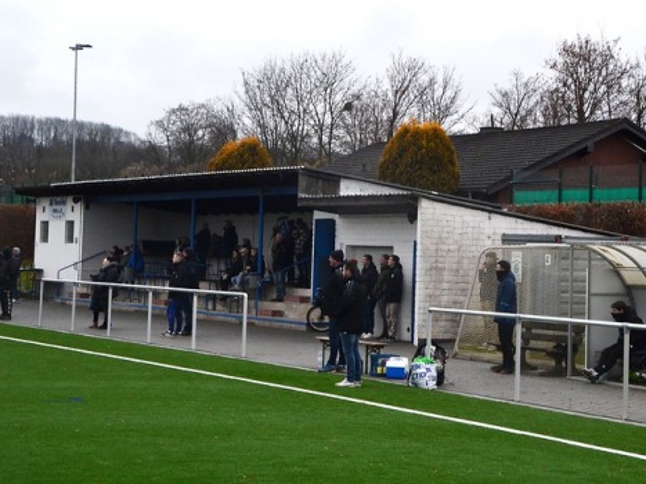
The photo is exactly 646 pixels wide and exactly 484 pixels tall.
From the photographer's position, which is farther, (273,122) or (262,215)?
(273,122)

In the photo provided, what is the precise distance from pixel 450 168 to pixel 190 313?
1721 centimetres

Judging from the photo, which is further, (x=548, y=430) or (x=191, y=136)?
(x=191, y=136)

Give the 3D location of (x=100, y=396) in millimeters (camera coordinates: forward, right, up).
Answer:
(14941, -2827, -1958)

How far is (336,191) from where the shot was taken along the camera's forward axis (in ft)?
96.0

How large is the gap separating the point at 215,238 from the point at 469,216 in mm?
12643

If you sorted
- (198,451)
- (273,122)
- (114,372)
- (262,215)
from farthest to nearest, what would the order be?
(273,122), (262,215), (114,372), (198,451)

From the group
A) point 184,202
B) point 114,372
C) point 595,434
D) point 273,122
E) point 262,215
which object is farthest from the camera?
point 273,122

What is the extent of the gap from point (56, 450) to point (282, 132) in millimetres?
53387

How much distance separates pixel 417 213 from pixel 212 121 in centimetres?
4897

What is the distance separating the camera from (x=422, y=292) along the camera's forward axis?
25.3 metres

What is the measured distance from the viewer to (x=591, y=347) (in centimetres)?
1695

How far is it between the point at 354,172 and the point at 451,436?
36.9 meters

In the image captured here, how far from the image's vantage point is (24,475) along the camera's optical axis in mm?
9433

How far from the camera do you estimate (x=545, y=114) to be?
60468 millimetres

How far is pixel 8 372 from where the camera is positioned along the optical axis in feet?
57.2

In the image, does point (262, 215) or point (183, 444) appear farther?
point (262, 215)

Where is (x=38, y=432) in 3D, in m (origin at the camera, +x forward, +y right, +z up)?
(11.77, -2.85, -1.90)

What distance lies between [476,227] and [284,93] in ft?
128

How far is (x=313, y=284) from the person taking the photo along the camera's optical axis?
97.0ft

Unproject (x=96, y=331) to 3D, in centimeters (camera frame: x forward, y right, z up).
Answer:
(2548, -491, -193)

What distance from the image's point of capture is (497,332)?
17.7m

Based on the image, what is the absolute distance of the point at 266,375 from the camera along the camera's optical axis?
18158mm
